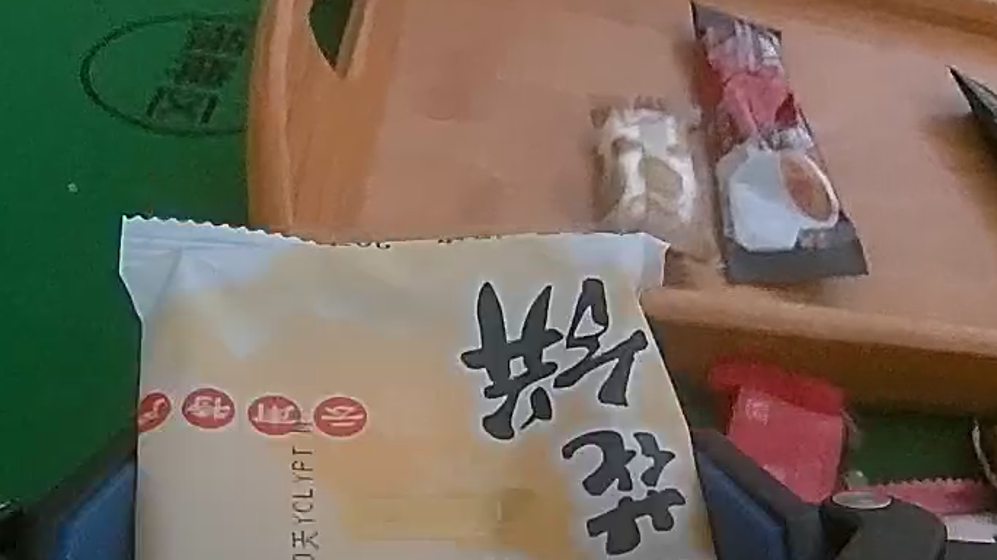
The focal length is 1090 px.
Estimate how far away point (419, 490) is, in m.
0.131
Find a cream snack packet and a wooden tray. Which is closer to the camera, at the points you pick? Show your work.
Cream snack packet: at (419, 512), depth ≈ 12.8 cm
Wooden tray: at (492, 13), depth ≈ 37.4 cm
Compare the depths: 12.8 < 37.4
Answer: cream snack packet
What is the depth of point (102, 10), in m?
0.365
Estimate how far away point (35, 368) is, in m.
0.226
